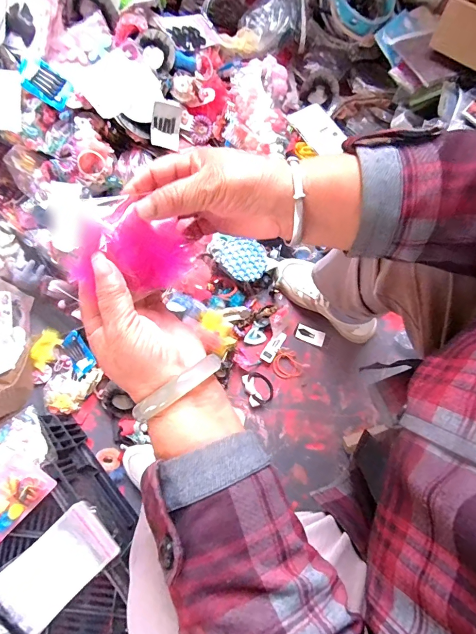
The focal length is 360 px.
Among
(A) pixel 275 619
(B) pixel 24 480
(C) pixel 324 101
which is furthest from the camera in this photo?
(C) pixel 324 101

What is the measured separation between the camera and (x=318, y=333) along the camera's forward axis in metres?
0.793

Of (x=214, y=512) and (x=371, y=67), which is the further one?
(x=371, y=67)

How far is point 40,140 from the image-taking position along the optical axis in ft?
2.366

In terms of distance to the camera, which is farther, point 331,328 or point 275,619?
point 331,328

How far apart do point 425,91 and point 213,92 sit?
449mm

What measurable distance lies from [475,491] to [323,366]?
584 mm

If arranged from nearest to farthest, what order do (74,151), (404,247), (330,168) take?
(330,168) → (404,247) → (74,151)

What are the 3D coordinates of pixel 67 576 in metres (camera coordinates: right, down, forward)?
(-0.249, 0.381, 0.534)

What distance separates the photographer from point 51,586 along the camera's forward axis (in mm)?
531

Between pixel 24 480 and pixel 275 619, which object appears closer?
pixel 275 619

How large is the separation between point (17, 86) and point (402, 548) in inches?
34.58

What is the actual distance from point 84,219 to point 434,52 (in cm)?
79.5

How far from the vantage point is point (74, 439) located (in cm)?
69.8

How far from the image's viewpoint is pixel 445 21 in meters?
0.699

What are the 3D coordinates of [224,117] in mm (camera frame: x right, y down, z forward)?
(-30, -436, 794)

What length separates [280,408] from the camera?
0.764 m

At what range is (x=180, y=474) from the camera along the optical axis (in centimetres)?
23.7

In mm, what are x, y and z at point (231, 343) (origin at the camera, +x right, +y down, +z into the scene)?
(-14, 55, 755)

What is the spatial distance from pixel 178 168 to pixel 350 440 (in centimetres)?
63.4

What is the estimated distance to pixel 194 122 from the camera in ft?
2.568

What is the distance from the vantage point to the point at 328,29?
84.0cm

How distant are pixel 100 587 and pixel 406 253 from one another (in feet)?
2.008
